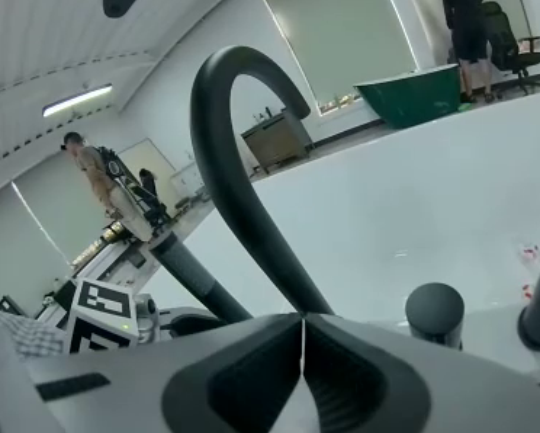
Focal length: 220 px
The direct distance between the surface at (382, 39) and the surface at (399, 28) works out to 0.3 m.
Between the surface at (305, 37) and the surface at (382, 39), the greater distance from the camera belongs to the surface at (305, 37).
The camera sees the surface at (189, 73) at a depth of 3.4 m.
